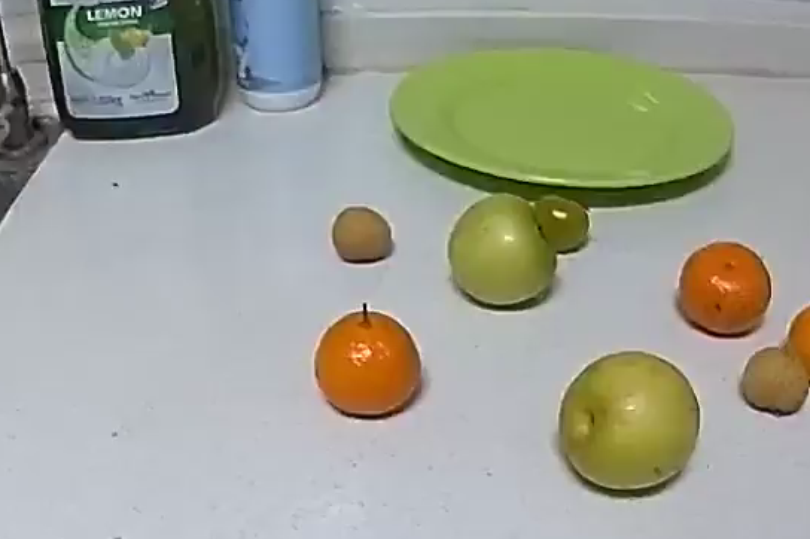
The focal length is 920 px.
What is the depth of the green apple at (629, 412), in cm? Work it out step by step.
Physical size: about 4.9 cm
Opposite edges: (629, 352), (629, 492)
Size in the image = 492 - 352 = 140 px
Distance = focal length * physical size / size in the image = 920 * 4.9 / 140 = 32.2 cm
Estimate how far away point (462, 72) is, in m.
0.63
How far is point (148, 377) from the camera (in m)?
0.39
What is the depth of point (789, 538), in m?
0.29
